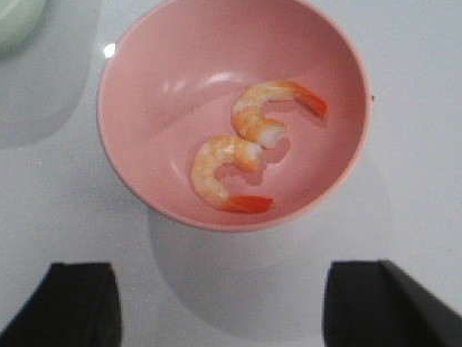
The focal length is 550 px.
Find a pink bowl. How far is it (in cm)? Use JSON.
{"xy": [218, 39], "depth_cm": 32.0}
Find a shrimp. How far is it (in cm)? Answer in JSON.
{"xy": [220, 150], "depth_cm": 31.5}
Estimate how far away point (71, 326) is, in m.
0.09
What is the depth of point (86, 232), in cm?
31.7
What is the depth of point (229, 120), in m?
0.33
